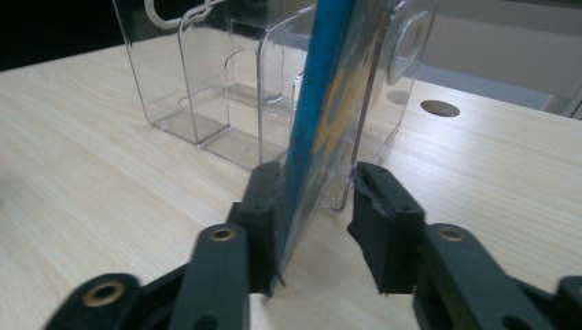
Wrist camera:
Give me the depth of pixel (x=273, y=303). about 180 mm
Find the distance between pixel (x=415, y=266) and the camera. about 78 mm
How far back from the lens is pixel (x=41, y=241)? about 208 mm
